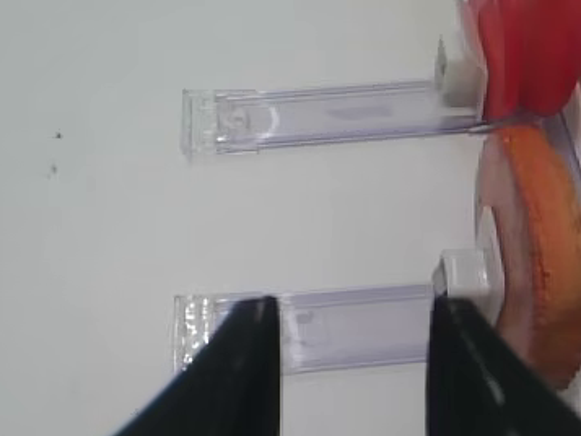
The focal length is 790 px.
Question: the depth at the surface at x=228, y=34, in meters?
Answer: The depth of the surface at x=228, y=34 is 0.444 meters.

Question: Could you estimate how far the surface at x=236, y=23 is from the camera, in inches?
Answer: The surface at x=236, y=23 has a depth from the camera of 17.6 inches.

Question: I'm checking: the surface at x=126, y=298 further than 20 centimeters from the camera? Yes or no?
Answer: yes

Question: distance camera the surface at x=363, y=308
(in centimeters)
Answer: The estimated depth of the surface at x=363, y=308 from the camera is 34.9 centimeters.

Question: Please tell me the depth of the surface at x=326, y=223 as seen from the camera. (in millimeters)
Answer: The surface at x=326, y=223 is at a depth of 374 millimeters.

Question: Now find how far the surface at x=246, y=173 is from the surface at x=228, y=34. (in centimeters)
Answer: The distance from the surface at x=228, y=34 to the surface at x=246, y=173 is 9.5 centimeters.

